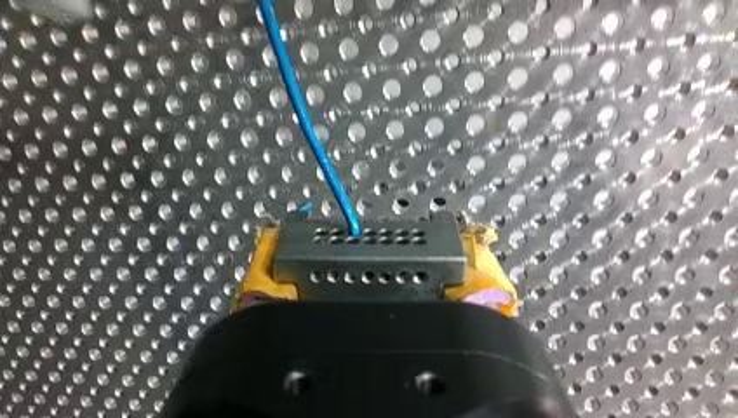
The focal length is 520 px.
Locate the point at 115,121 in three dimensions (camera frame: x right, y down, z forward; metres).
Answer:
(-0.144, -0.058, 0.297)

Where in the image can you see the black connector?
(369, 253)

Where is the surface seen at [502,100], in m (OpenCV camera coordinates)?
(0.063, -0.059, 0.251)

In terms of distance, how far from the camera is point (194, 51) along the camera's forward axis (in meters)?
0.27

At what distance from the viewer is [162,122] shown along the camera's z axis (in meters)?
0.29

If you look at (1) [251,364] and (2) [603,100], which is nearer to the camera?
(1) [251,364]

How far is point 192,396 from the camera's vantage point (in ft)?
0.24

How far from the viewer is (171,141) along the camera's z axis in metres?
0.29

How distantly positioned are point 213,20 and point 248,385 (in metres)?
0.24

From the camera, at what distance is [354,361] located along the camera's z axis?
0.257 feet

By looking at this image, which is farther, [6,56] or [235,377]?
[6,56]

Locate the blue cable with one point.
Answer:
[303,112]

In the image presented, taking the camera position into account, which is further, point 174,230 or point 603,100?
point 174,230

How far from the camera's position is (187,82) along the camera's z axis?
0.926ft

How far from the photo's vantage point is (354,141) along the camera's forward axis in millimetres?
272

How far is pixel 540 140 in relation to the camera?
0.840 feet

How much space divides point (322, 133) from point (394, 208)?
55 mm

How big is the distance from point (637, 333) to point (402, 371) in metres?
0.25

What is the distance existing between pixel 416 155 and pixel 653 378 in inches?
6.92
